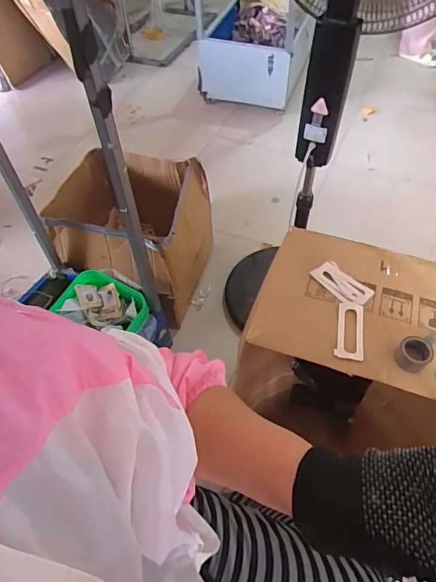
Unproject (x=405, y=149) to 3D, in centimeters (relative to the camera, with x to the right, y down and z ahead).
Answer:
(82.1, -62.2, 184.4)

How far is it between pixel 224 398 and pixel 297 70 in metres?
1.813

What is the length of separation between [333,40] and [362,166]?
3.392 ft

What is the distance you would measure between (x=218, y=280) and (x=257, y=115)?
1007 millimetres

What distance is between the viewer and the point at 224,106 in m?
2.077

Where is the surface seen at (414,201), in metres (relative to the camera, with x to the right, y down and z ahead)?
(0.780, -0.356, 1.666)

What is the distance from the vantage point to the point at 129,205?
2.766 ft

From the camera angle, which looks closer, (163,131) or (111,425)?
(111,425)

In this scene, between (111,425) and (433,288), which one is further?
(433,288)

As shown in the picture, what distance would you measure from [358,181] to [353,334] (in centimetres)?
121.2

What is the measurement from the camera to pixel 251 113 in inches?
80.05

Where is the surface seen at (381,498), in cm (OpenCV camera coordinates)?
(8.8, 11.1, 22.6)

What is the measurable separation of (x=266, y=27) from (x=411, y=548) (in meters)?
2.400

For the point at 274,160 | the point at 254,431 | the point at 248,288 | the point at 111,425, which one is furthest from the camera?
the point at 274,160

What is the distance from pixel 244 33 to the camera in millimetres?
2173

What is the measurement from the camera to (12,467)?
0.702ft

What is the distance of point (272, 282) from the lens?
0.753 meters

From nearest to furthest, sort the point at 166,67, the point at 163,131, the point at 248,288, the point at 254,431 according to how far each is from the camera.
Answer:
the point at 254,431
the point at 248,288
the point at 163,131
the point at 166,67

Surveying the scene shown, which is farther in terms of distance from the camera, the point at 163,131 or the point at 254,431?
the point at 163,131

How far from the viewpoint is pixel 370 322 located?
0.694 meters

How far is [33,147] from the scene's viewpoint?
83.12 inches

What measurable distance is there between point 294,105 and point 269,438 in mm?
1912

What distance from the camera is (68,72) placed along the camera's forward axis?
216.6 cm
